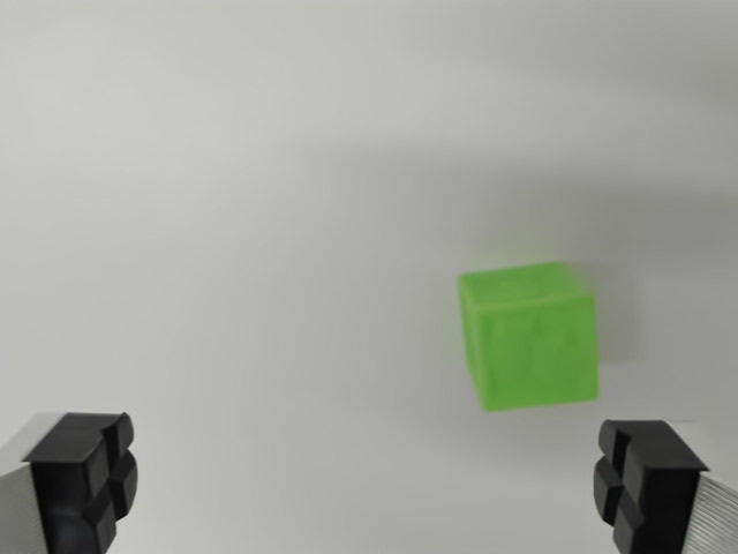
> From where this photo was taken, how far away is the spot at pixel (115, 255)?
[A] 0.653 meters [B] 0.309 meters
B
> Depth estimate for the spot at pixel (667, 47), please.
[A] 0.136 meters [B] 0.275 meters [C] 0.033 meters [D] 0.067 meters
B
> camera to the spot at pixel (354, 23) distance pls
[A] 0.566 meters [B] 1.165 meters [C] 2.396 meters [D] 0.275 meters
D
> What is the depth value of the spot at pixel (519, 196)?
[A] 0.167 meters [B] 0.094 meters [C] 0.296 meters [D] 0.524 meters
C
> Tell me how far it is between the spot at pixel (519, 196) and the spot at pixel (115, 255).
[A] 0.844 meters [B] 0.423 meters [C] 1.684 meters [D] 0.212 meters
D
> Judge whether the spot at pixel (413, 384) lies more than 0.2 meters away from the camera.
[A] Yes [B] No
A
